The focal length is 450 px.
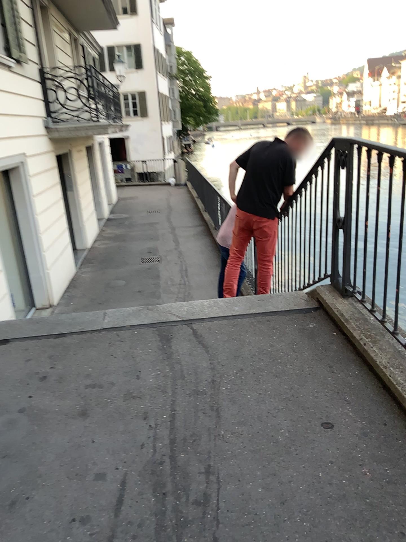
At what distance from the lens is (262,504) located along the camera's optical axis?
5.51 ft

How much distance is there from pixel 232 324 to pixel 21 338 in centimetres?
142

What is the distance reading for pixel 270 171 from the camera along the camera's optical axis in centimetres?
385

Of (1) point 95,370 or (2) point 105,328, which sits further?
(2) point 105,328

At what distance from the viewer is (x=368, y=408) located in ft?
7.01

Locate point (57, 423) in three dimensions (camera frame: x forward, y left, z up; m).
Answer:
(2.16, 0.71, -0.74)

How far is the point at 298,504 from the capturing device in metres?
1.67

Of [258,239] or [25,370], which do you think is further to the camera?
[258,239]

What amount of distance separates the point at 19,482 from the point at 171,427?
2.20 ft

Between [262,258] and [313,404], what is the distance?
2108mm

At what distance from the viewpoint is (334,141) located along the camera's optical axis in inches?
107

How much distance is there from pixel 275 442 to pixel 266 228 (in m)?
2.39

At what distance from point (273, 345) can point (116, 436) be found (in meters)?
1.09

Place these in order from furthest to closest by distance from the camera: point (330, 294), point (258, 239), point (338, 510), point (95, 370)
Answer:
point (258, 239) > point (330, 294) > point (95, 370) > point (338, 510)

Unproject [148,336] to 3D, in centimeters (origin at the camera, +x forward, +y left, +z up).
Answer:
(291, 36, -44)

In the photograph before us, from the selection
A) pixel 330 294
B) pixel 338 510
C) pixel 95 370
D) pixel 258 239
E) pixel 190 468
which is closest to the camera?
pixel 338 510

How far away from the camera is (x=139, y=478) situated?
1.82 metres

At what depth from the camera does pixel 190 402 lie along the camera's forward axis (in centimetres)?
225

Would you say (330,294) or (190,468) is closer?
(190,468)

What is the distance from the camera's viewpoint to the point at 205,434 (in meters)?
2.03

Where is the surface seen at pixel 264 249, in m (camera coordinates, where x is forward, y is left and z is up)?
(4.12, -0.56, 0.18)

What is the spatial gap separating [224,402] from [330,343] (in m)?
0.83

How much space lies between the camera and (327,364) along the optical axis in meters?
2.49
